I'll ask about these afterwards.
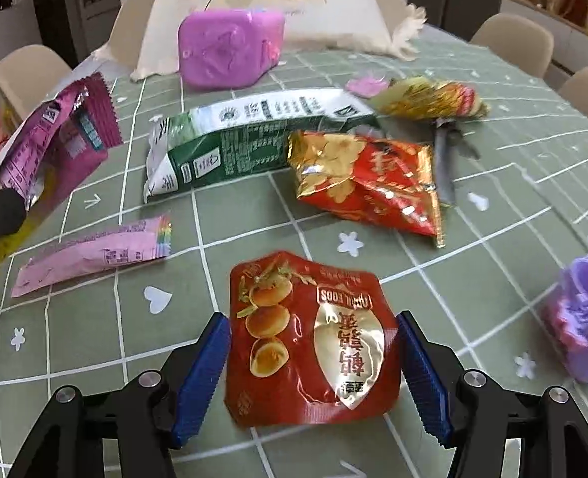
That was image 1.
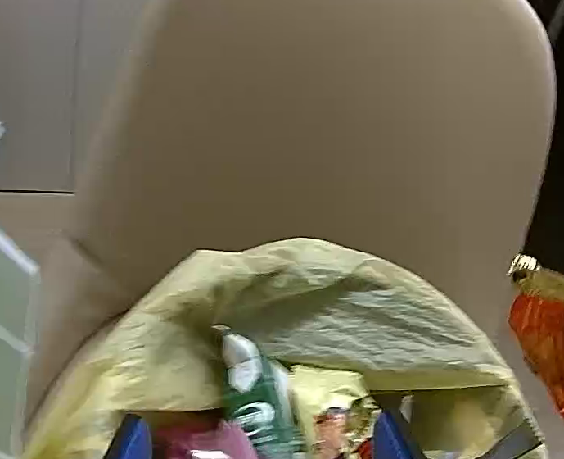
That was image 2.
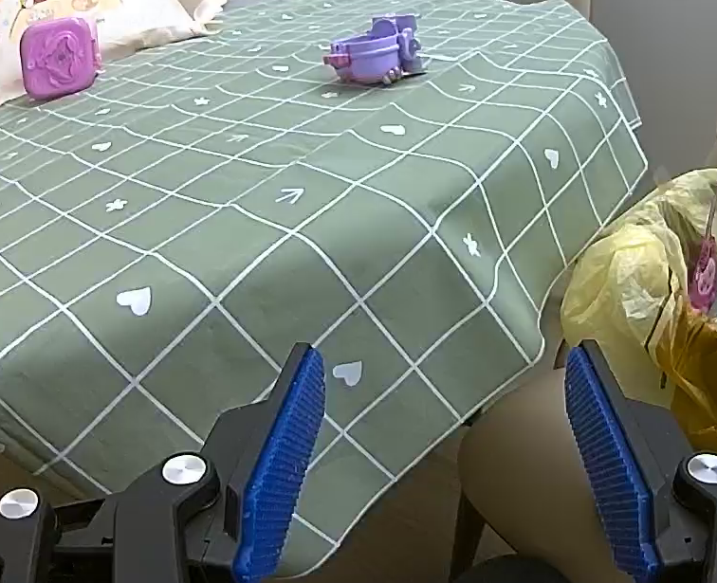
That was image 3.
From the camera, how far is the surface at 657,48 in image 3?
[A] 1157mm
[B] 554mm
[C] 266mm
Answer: A
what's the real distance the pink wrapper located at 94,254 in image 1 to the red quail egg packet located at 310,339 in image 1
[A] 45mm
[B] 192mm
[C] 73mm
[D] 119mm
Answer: D
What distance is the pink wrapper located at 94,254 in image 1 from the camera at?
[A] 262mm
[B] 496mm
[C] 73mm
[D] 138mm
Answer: D
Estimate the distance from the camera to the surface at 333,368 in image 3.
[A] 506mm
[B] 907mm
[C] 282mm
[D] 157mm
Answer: C
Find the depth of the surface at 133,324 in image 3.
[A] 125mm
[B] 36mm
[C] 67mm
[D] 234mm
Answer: D
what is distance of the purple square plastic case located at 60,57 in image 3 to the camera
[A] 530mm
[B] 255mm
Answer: A
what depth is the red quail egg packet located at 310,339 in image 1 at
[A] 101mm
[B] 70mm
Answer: A
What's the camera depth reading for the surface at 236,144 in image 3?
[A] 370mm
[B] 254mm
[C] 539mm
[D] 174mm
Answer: A
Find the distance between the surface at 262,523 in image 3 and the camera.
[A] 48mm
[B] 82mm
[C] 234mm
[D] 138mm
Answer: B
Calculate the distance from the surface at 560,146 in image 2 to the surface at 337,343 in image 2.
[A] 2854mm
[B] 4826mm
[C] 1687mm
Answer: C
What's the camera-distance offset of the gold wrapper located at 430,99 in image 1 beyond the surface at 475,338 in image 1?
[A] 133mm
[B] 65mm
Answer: B
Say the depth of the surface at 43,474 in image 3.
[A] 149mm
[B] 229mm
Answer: B
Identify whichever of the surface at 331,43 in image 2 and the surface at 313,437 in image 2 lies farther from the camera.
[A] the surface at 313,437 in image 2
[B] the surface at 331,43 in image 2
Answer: B
